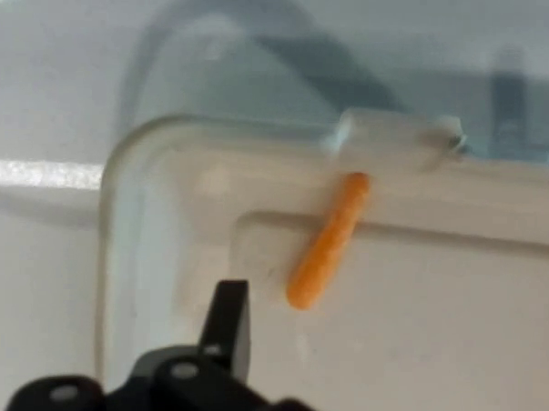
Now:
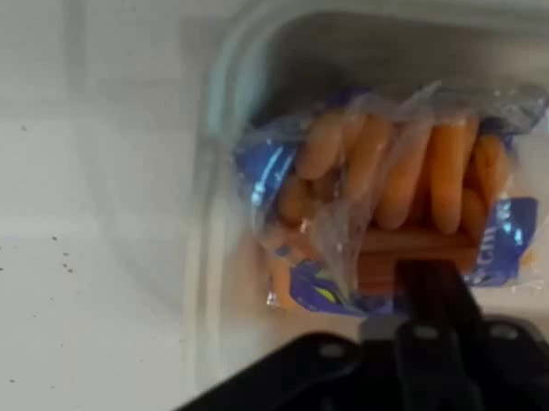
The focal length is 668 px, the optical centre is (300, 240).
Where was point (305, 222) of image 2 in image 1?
out of view
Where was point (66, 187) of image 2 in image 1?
out of view
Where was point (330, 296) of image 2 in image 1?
out of view
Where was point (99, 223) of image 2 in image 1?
out of view
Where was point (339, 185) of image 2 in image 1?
moved
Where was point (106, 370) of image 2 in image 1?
out of view
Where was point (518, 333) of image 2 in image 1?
on the gripper
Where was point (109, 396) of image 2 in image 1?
out of view
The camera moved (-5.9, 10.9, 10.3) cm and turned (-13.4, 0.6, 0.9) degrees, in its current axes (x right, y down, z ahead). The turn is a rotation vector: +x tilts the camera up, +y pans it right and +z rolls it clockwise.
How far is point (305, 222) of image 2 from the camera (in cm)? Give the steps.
In image 1: out of view, so can't triangulate
Depth by eye ~ 17.9 cm
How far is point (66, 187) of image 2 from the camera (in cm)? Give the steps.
In image 1: out of view, so can't triangulate
Depth by eye ~ 21.6 cm
